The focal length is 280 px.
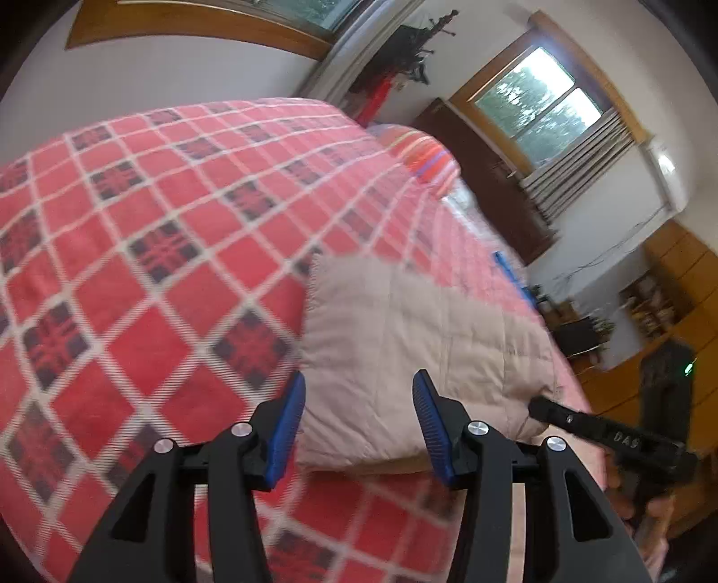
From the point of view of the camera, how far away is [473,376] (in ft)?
0.609

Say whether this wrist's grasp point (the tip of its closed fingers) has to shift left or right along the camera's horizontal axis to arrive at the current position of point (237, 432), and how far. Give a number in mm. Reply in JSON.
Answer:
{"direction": "left", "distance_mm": 37}

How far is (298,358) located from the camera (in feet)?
0.550

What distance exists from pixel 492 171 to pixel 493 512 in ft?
8.544

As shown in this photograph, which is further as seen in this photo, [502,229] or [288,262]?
[502,229]

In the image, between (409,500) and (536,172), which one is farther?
(536,172)

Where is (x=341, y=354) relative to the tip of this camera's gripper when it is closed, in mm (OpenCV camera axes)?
(-11, -5, 32)

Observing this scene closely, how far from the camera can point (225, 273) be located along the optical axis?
0.165 metres

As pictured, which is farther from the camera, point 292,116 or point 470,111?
point 470,111

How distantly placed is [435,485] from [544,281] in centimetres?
290.5

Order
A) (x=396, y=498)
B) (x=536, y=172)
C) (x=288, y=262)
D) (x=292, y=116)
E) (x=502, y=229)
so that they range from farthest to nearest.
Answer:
(x=502, y=229), (x=536, y=172), (x=292, y=116), (x=288, y=262), (x=396, y=498)

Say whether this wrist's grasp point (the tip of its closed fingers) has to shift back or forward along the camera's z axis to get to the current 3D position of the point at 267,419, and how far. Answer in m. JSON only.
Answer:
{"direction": "back", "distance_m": 0.050}

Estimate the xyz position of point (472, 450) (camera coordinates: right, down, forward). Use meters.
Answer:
(0.033, 0.043, 0.068)

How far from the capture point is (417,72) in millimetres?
1443

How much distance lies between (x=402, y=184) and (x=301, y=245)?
0.312 metres

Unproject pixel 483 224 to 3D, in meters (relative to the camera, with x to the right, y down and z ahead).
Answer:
(1.016, -0.658, 2.035)

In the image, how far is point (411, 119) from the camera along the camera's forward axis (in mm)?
2043

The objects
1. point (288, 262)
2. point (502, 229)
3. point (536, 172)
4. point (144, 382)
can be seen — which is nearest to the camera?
point (144, 382)

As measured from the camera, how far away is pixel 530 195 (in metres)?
1.973

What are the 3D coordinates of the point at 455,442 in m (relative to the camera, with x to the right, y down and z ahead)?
(0.029, 0.042, 0.072)

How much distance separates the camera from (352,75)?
1221mm

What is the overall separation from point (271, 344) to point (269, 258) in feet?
0.226

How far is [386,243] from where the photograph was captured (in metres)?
0.307

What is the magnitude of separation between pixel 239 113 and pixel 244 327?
0.309 meters

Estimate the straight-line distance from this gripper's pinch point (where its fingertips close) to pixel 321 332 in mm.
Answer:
50

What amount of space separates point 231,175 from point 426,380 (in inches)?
9.22

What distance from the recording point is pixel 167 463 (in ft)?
0.173
